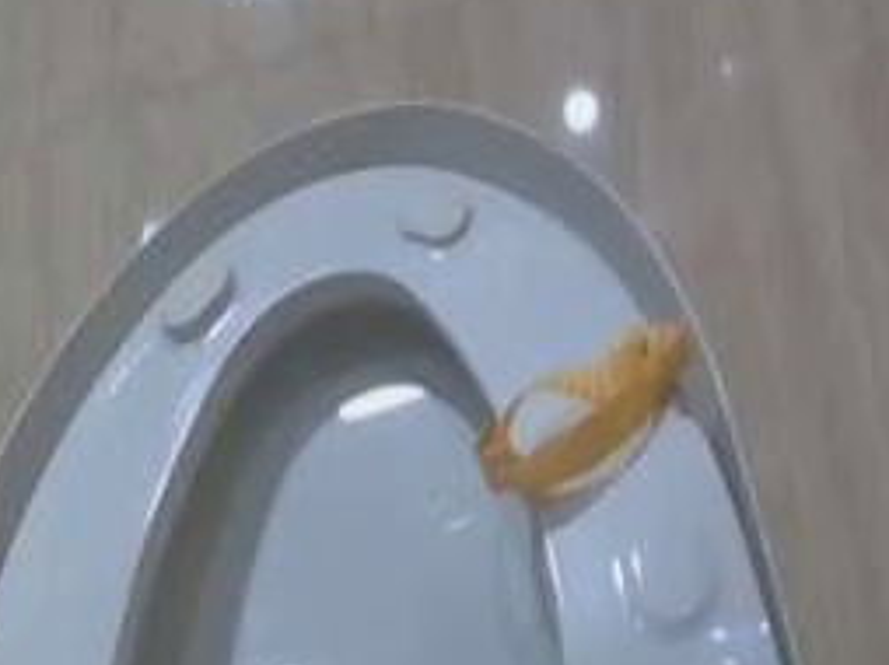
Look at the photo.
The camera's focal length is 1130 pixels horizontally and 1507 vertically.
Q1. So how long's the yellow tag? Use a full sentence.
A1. Along its longest axis, the yellow tag measures 92 millimeters.

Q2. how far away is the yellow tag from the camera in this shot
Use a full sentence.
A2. Looking through the camera, the yellow tag is about 477 millimeters away.

